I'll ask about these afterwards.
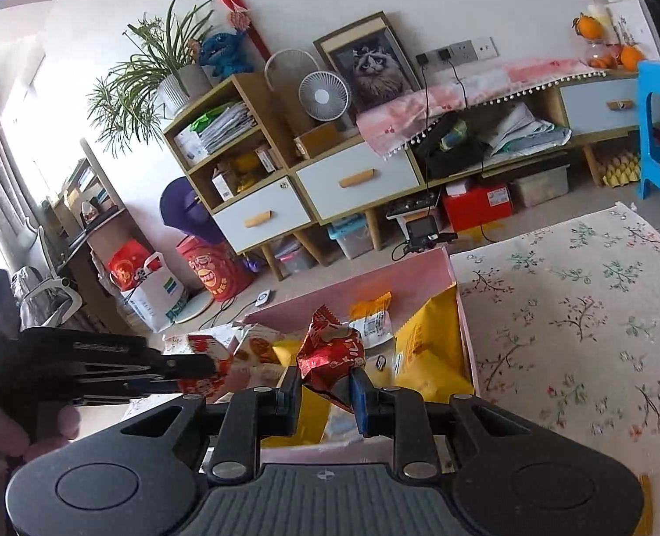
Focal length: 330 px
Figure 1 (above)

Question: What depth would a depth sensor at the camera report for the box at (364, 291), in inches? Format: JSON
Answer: {"estimate_in": 13.5}

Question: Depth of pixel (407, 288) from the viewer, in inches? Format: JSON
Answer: {"estimate_in": 13.0}

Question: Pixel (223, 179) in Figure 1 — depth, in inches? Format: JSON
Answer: {"estimate_in": 45.3}

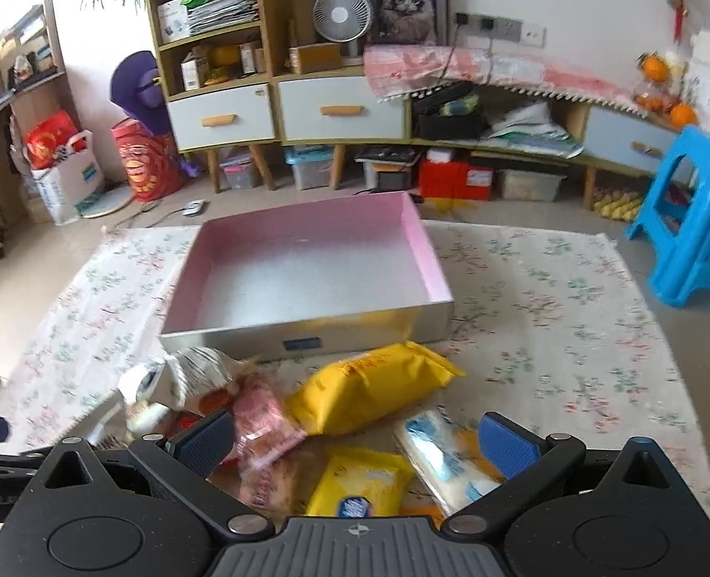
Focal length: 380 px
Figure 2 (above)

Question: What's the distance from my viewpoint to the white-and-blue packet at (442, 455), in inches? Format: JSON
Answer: {"estimate_in": 8.5}

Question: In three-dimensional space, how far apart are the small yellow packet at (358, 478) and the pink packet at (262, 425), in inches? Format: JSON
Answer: {"estimate_in": 2.8}

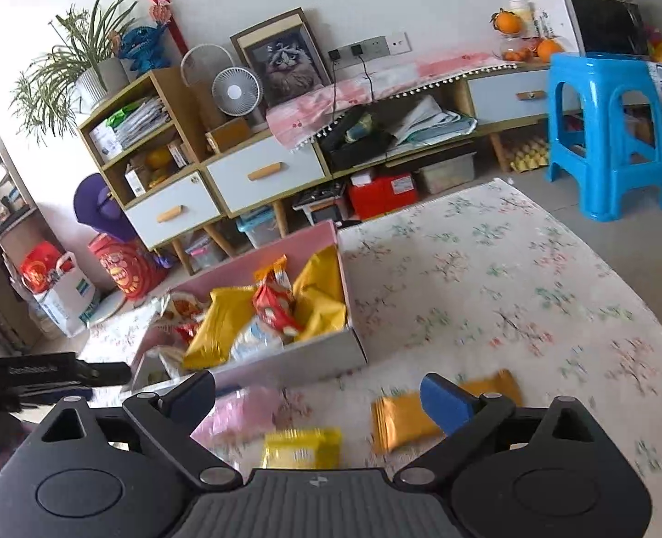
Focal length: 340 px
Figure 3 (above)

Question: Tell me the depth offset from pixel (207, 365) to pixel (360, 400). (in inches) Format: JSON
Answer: {"estimate_in": -2.0}

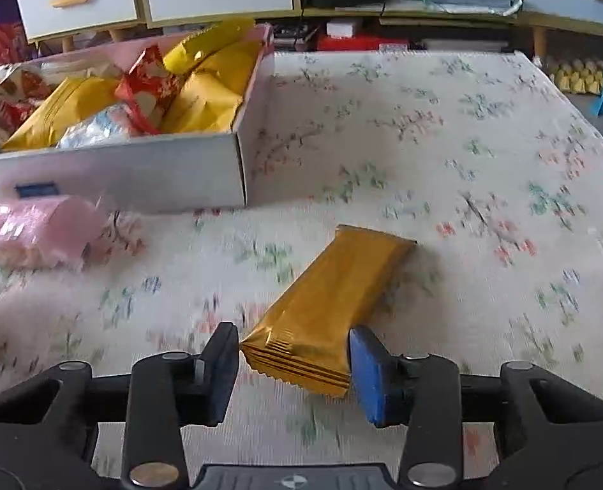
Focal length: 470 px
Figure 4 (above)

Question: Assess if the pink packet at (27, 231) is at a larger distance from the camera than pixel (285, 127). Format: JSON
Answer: {"estimate": false}

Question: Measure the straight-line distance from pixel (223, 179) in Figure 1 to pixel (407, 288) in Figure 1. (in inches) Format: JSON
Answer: {"estimate_in": 39.9}

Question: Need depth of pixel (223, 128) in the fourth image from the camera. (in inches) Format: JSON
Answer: {"estimate_in": 10.0}

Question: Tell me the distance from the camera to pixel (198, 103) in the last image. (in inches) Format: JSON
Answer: {"estimate_in": 10.1}

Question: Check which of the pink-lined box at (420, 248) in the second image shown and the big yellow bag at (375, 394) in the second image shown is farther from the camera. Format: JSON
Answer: {"estimate": "pink-lined box"}

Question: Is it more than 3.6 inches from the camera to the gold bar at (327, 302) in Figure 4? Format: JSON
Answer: {"estimate": true}

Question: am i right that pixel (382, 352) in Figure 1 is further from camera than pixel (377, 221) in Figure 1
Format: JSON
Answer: {"estimate": false}

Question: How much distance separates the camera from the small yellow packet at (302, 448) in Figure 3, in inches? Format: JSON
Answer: {"estimate_in": 7.9}

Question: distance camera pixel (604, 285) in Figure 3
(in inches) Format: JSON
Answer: {"estimate_in": 9.1}

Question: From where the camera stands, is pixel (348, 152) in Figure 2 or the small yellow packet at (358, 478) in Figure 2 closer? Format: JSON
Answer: {"estimate": "small yellow packet at (358, 478) in Figure 2"}

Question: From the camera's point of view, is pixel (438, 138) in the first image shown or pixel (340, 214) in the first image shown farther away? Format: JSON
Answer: {"estimate": "pixel (340, 214) in the first image shown"}

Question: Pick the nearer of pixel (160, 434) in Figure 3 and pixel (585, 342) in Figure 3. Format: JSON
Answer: {"estimate": "pixel (160, 434) in Figure 3"}

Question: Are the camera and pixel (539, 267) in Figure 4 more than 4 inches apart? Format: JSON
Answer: {"estimate": true}

